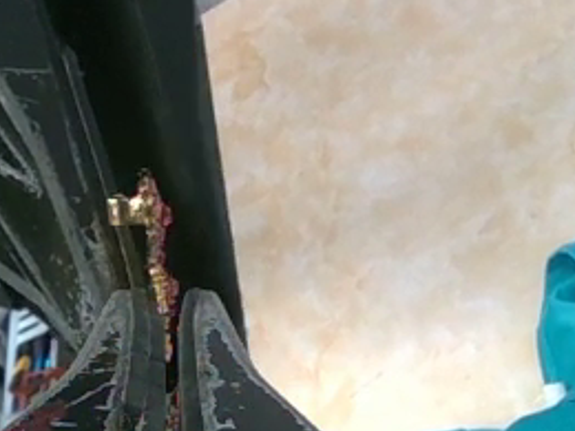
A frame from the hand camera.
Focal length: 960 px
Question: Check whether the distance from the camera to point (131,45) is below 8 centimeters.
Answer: Nope.

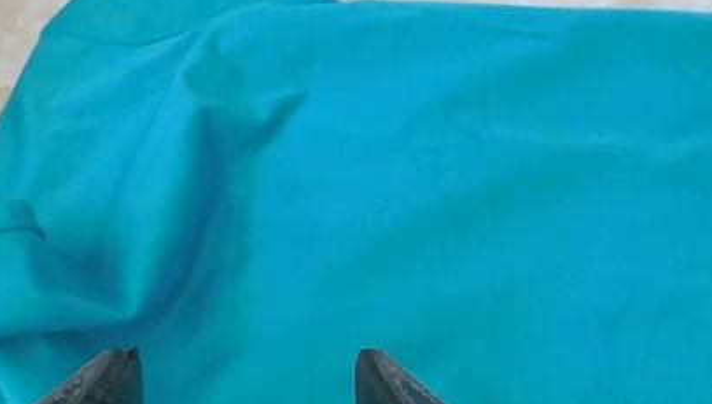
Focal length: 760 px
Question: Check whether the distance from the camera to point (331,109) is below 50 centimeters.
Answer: Yep.

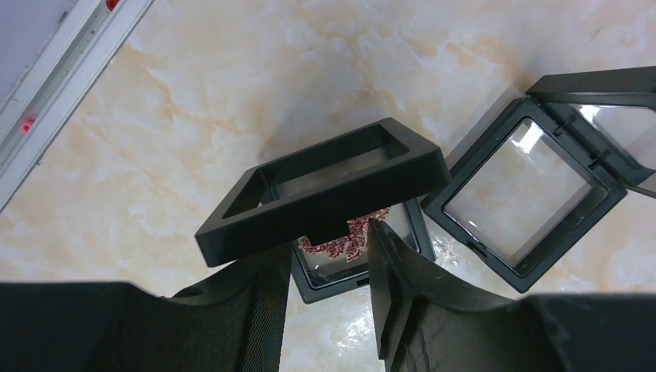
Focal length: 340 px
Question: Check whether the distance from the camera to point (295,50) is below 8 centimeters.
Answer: Nope.

